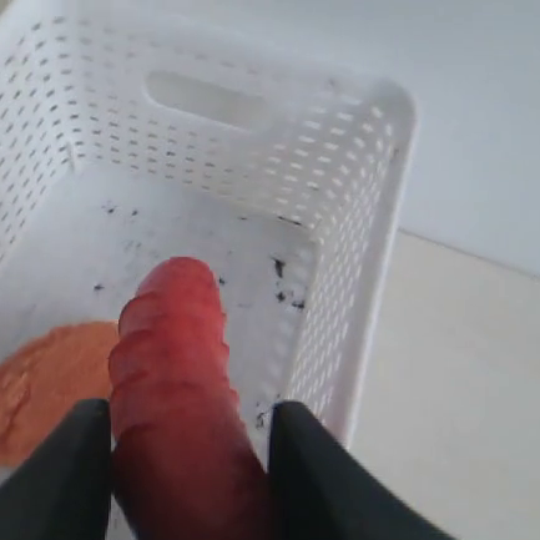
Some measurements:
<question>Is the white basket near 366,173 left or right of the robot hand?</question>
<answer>right</answer>
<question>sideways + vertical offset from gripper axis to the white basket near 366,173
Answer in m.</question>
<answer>right: 0.064m, up: 0.030m</answer>
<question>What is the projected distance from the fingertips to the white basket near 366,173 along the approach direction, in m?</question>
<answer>0.119m</answer>
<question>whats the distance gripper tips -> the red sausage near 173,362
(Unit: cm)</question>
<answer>1.8cm</answer>
